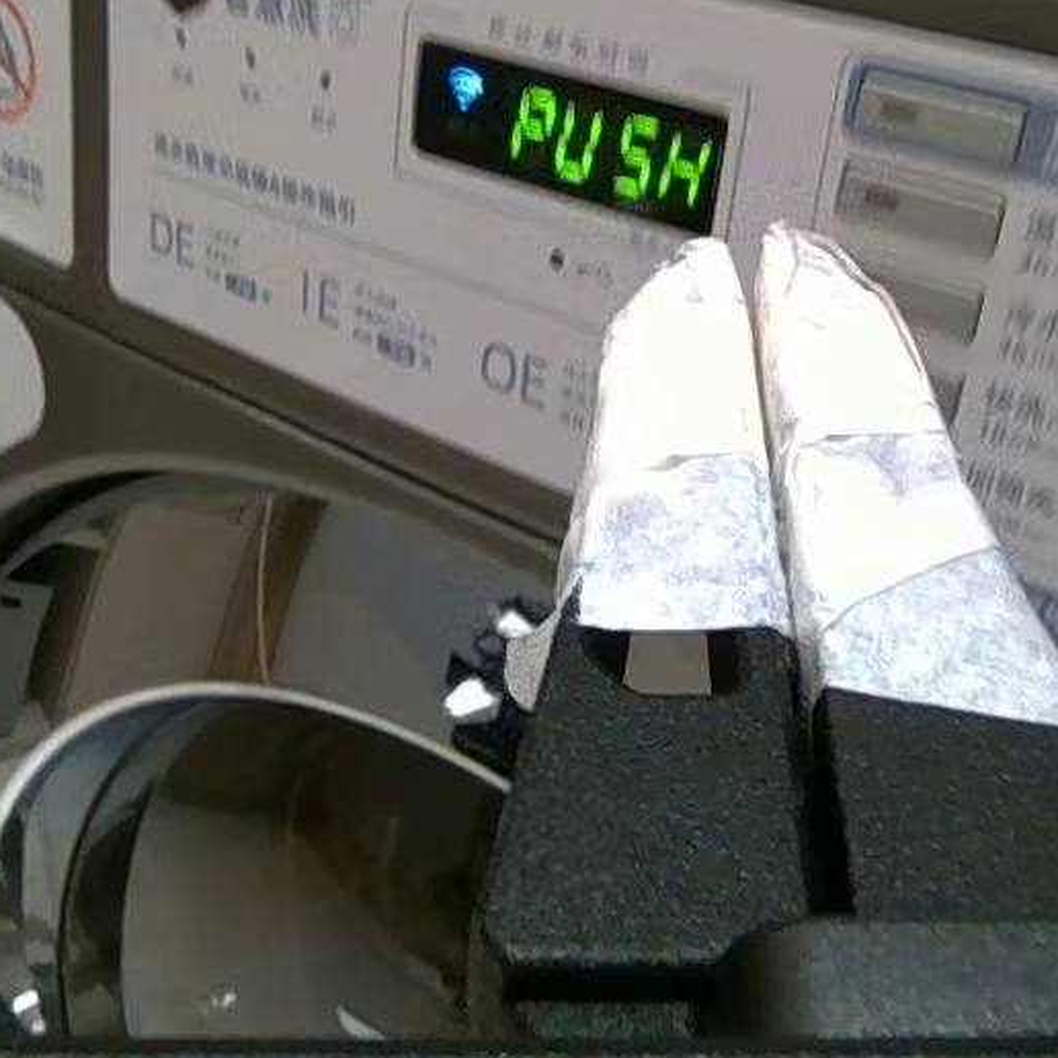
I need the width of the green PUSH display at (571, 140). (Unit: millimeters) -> 23 millimeters wide.
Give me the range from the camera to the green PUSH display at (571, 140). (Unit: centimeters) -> I'd estimate 26.2 centimeters.
